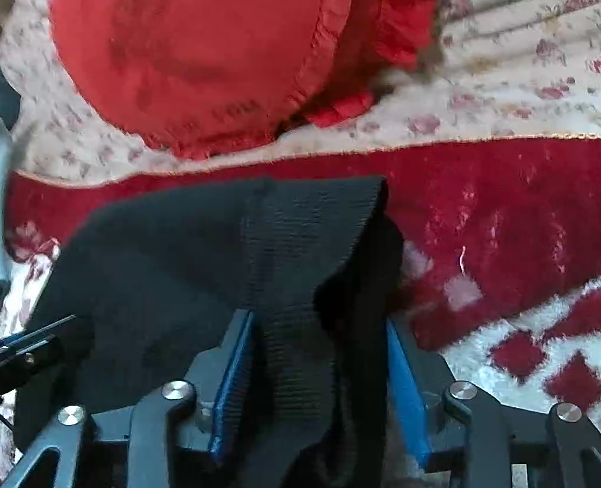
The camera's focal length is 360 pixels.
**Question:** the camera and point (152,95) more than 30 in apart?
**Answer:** No

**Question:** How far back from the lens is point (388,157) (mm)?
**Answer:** Roughly 202 mm

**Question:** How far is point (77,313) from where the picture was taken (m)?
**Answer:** Roughly 0.17 m

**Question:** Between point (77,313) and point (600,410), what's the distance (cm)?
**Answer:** Roughly 24 cm

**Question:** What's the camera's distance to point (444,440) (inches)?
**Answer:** Roughly 3 in

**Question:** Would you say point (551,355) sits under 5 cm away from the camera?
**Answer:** No

